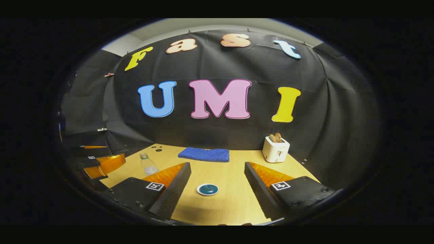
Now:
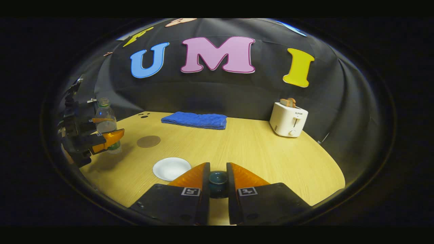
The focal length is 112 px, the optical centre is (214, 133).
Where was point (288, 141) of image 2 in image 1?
[276, 165]
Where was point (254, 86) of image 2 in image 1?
[249, 126]
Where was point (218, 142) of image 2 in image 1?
[227, 175]
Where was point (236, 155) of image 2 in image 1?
[240, 183]
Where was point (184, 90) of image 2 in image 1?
[193, 130]
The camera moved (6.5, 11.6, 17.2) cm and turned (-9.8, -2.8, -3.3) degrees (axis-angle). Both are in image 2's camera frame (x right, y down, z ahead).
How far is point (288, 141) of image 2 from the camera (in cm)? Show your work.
In image 1: (276, 165)
Lens distortion: too large to triangulate
Estimated depth: about 40.7 cm
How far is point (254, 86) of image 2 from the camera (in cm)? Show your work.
In image 1: (249, 126)
Lens distortion: too large to triangulate
Estimated depth: about 50.3 cm
